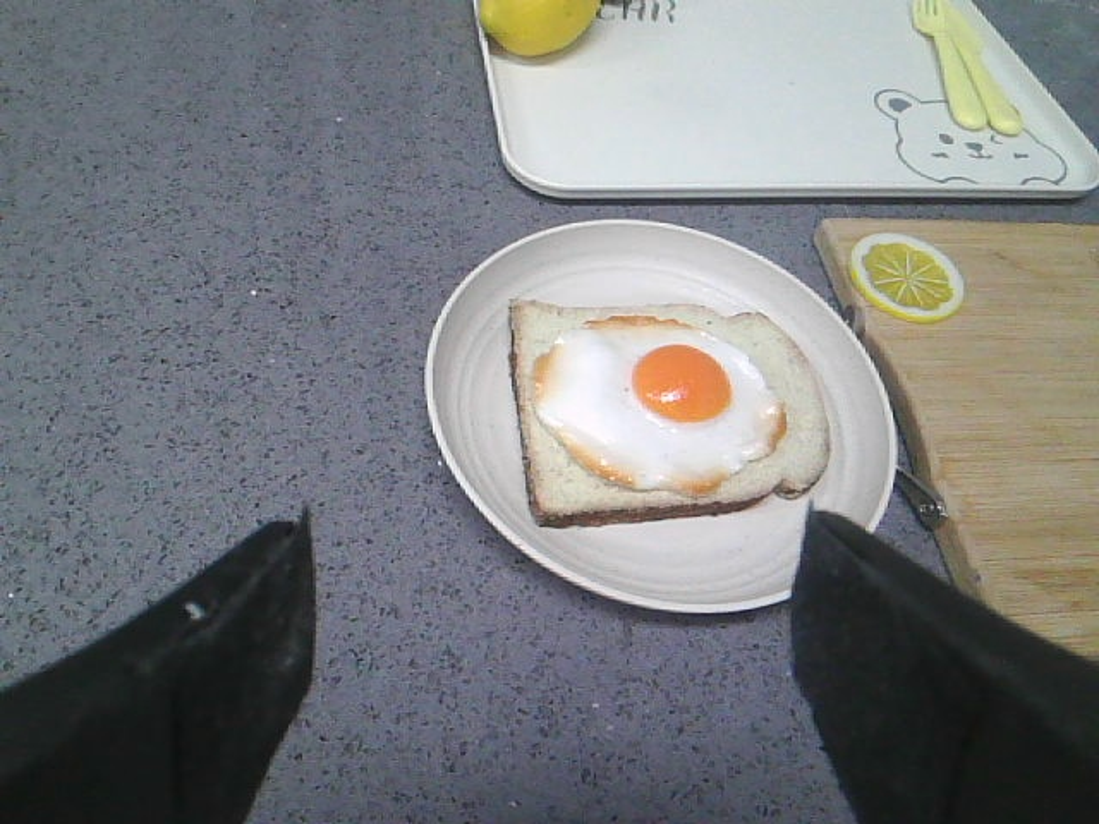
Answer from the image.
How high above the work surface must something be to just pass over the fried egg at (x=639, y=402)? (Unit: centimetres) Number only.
3.0
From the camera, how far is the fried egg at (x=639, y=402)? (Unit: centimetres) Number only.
34.6
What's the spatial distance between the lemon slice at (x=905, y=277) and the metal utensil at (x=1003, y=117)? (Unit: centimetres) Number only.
20.4
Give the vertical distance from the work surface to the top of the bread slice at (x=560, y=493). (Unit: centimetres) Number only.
2.1
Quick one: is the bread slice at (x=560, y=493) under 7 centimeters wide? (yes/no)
No.
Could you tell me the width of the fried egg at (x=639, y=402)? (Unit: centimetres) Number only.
10.6
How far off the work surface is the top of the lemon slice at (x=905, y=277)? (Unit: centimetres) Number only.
1.9
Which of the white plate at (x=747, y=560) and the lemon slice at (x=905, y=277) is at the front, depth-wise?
white plate
